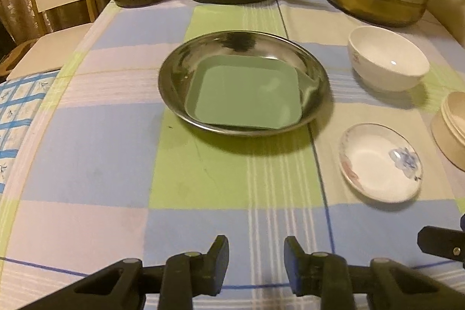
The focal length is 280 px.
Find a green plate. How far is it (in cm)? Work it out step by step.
Pixel: (232, 90)
Edges: (189, 87), (300, 95)
Span in the image = √((300 - 189)² + (95 - 87)²) = 111 px
Actual span ≈ 14.4 cm
Depth = focal length · actual span / span in the image = 280 · 14.4 / 111 = 36.3 cm
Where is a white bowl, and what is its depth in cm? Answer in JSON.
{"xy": [400, 57], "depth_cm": 37.2}
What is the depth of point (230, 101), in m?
0.348
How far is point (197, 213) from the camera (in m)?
0.266
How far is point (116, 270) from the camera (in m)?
0.086
